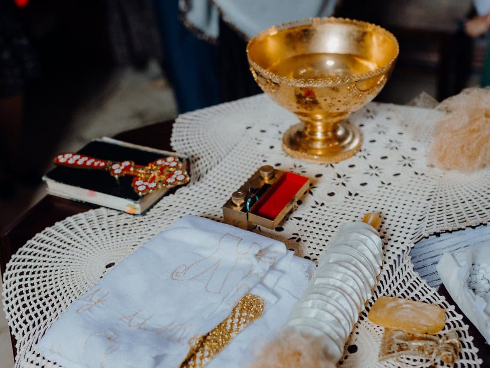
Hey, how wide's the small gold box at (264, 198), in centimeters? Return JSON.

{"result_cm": 7.8}

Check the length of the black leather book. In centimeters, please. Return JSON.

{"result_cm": 20.9}

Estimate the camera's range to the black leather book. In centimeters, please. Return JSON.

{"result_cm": 114.3}

